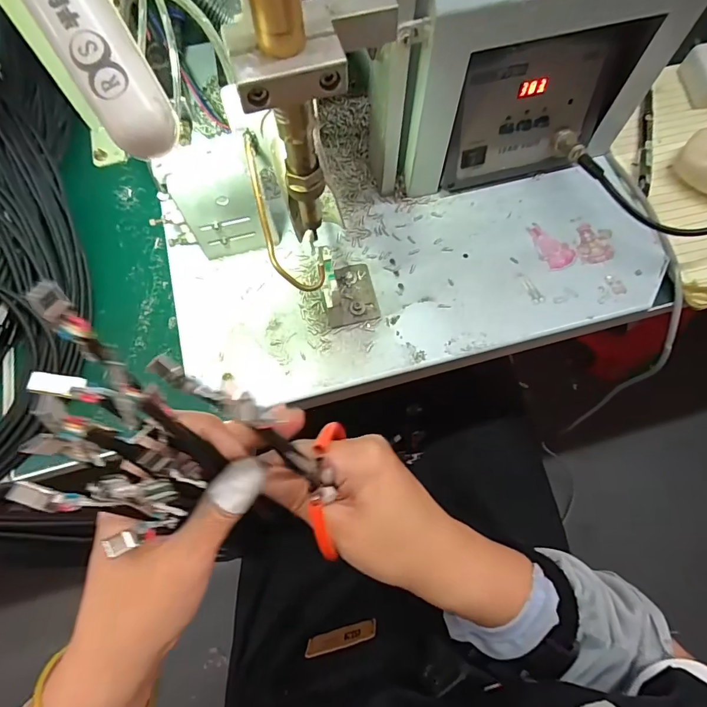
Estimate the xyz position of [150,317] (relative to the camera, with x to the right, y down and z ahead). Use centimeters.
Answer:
(-16.7, -3.0, 36.2)

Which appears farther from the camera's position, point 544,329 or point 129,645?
point 544,329

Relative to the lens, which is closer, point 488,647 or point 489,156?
point 488,647

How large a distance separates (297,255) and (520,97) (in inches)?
8.18

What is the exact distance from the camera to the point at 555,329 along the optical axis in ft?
1.111

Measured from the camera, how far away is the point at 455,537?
0.812ft

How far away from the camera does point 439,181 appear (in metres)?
0.371

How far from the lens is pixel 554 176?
15.32 inches

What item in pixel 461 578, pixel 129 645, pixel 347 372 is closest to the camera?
pixel 129 645

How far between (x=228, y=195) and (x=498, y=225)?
0.724 feet

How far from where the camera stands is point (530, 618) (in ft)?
0.789

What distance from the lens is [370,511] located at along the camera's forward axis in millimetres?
222

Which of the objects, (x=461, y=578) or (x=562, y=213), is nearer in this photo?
(x=461, y=578)

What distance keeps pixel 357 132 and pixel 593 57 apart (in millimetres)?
190

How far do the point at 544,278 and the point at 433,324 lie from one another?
0.327ft

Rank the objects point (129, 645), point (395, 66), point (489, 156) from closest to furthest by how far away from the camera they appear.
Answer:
point (129, 645)
point (395, 66)
point (489, 156)

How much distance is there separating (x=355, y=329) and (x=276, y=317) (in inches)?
2.49

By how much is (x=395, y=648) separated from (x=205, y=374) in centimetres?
24.9

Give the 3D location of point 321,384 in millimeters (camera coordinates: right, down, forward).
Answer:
(-24, 23, 326)

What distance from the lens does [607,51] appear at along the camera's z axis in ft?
1.038

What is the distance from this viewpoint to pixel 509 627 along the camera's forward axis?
243 millimetres

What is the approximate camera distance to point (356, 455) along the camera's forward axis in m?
0.225

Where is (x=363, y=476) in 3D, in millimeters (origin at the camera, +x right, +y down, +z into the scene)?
(5, 62, 222)
